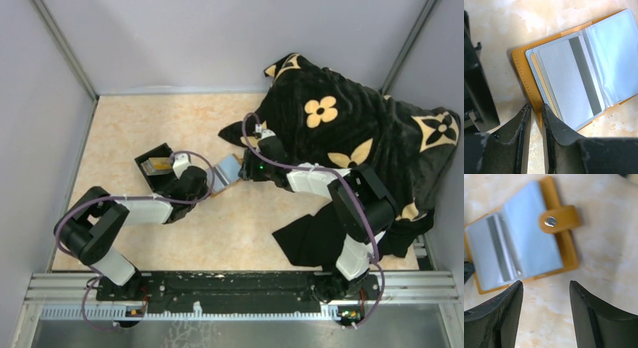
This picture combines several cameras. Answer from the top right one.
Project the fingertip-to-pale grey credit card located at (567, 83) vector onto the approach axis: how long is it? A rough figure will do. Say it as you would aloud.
two centimetres
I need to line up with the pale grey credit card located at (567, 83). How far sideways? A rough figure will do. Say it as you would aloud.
right three centimetres
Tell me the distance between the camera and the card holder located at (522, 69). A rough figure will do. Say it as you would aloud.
fourteen centimetres
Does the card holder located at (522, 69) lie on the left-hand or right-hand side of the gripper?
left
